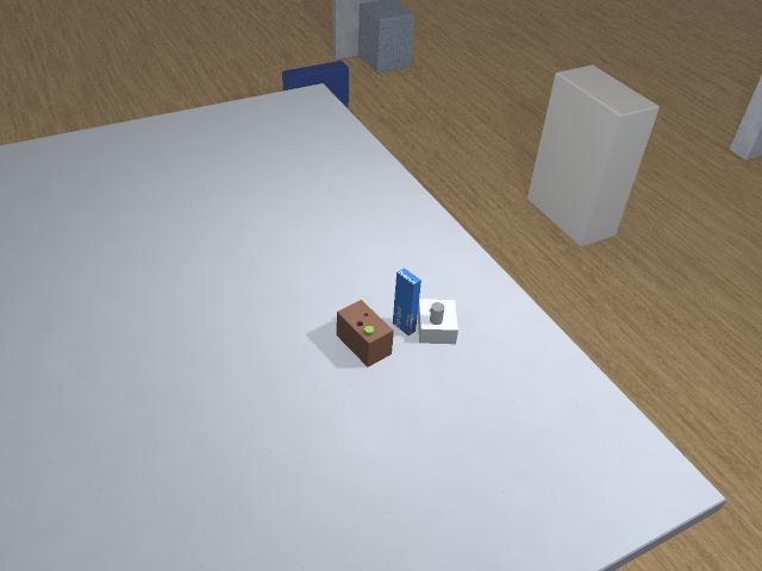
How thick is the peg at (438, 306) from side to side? Approximately 2 centimetres.
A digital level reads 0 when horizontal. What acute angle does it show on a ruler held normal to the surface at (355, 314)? Approximately 90 degrees.
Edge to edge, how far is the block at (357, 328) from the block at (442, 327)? Approximately 5 centimetres.
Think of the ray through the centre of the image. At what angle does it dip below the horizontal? Approximately 42 degrees.
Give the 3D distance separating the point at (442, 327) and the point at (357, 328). Approximately 13 centimetres.
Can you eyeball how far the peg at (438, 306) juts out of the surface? Approximately 3 centimetres.
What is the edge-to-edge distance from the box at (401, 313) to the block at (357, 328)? Approximately 4 centimetres.
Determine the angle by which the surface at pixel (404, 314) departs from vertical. Approximately 0 degrees.
